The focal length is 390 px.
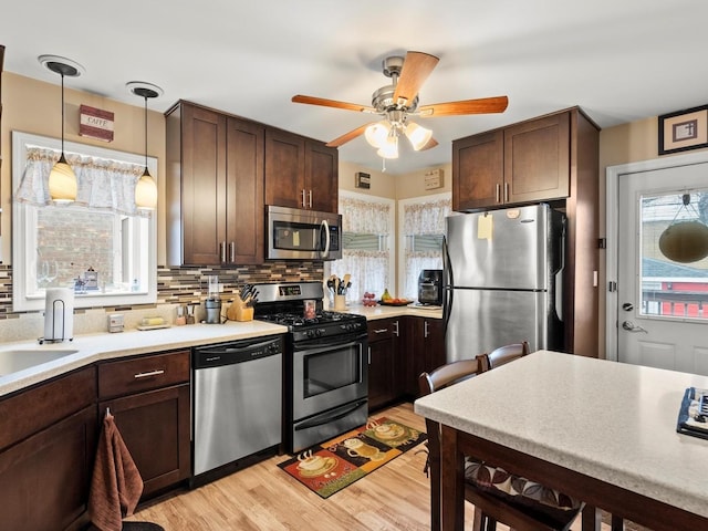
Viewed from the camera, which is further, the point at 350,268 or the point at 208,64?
the point at 350,268

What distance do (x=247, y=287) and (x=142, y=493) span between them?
143cm

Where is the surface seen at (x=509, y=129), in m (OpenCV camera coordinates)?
(1.21, -1.05, 3.03)

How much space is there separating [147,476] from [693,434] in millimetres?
2364

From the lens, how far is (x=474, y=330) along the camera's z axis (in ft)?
9.73

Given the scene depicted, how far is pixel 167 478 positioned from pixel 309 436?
0.92 metres

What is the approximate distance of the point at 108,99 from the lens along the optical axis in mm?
2566

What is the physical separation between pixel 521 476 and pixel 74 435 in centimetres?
193

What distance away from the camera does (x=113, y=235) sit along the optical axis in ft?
8.79

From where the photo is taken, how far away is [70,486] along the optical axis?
5.91 ft

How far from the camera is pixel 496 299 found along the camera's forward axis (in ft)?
9.32

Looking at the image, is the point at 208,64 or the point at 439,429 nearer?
the point at 439,429

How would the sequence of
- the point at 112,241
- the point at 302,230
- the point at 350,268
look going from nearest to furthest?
the point at 112,241 → the point at 302,230 → the point at 350,268

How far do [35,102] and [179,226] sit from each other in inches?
41.0

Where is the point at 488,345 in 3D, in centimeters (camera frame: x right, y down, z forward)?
(99, 59, 288)

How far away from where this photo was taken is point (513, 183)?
9.88ft

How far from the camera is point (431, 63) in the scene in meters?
1.63

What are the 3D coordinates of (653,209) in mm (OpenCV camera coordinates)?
(2209, -412, 2873)

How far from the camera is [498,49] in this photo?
1.97 m

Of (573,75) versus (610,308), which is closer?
(573,75)

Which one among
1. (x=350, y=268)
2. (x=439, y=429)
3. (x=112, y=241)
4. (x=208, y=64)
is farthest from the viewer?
(x=350, y=268)

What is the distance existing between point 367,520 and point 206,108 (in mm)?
2734

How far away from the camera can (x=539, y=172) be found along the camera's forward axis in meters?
2.87
